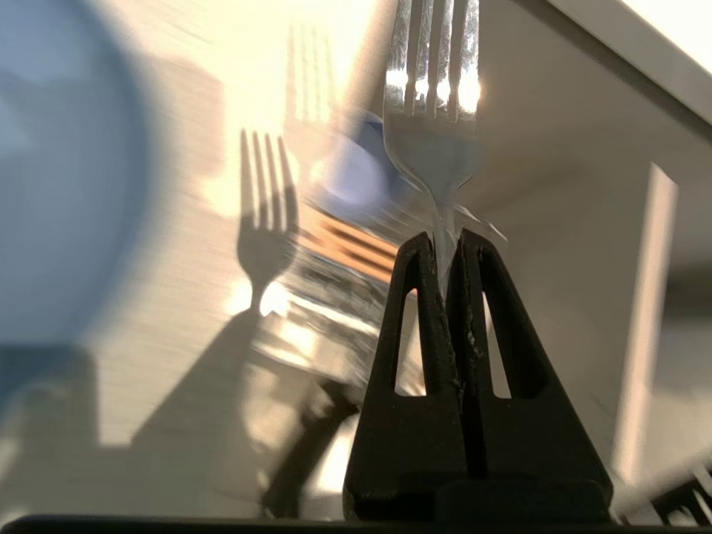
(1) How much distance lies between the point at (250, 180) and the point at (143, 31), point to point in inches? A rough figure will do.
Solution: 3
(2) What is the true 3D distance from the point at (4, 348) to the point at (191, 46) in inches? A rough figure will do.
Solution: 6
(3) Range to the point at (143, 31) in inches? A rough figure will do.
Solution: 9
